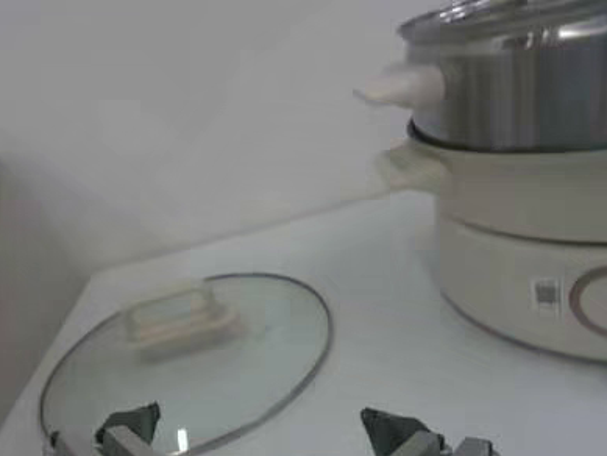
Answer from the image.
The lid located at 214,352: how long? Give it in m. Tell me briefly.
My estimate is 0.273 m.
